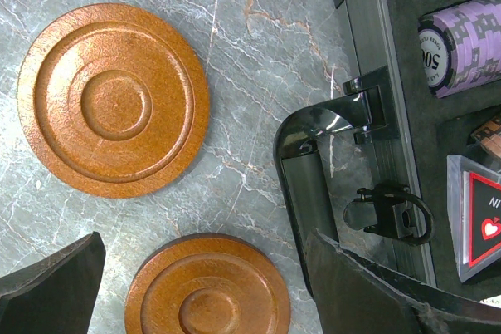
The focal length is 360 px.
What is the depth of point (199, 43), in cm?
21.4
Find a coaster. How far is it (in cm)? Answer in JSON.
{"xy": [208, 302], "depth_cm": 23.8}
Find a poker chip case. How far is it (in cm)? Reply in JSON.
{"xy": [435, 120], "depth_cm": 17.8}
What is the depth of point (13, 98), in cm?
21.3
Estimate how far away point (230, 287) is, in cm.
23.4
